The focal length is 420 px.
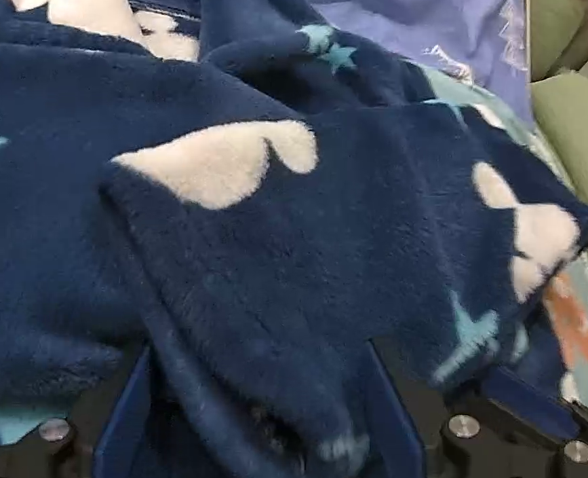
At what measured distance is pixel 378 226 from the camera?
0.152 metres

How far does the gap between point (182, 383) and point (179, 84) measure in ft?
0.342

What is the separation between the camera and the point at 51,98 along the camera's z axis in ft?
0.398

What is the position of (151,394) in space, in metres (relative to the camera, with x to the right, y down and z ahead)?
(-0.037, 0.041, 0.100)

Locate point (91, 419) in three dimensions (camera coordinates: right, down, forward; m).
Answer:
(-0.041, 0.038, 0.073)

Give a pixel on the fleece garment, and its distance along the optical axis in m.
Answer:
(17, 235), 0.100 m

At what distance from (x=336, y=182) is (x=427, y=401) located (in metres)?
0.090

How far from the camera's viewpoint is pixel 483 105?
1.718ft

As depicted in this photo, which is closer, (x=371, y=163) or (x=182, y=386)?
(x=182, y=386)

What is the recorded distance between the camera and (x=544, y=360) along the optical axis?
0.678ft

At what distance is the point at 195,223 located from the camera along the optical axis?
114 mm

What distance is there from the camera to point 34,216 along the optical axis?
10.5 centimetres

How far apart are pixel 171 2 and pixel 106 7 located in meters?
0.084

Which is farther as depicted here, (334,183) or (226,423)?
(334,183)

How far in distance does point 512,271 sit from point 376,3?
0.555 m

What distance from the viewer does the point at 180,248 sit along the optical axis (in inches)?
4.26

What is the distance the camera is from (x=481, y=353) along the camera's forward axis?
0.150 meters
